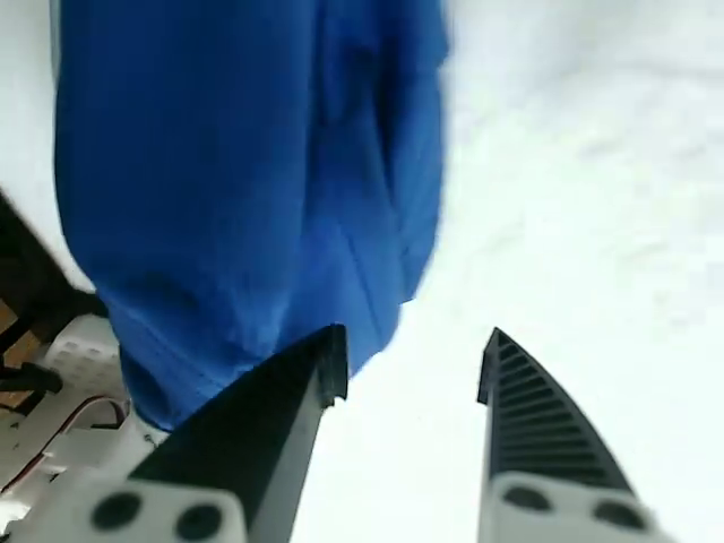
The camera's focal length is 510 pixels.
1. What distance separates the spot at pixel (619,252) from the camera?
16.7 cm.
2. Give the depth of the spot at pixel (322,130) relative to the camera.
14.5 cm.
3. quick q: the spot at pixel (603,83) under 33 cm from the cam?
Yes.
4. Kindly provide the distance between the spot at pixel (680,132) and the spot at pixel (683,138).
0.2 cm.
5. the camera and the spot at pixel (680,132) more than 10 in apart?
No.
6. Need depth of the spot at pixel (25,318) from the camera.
24.3 cm.
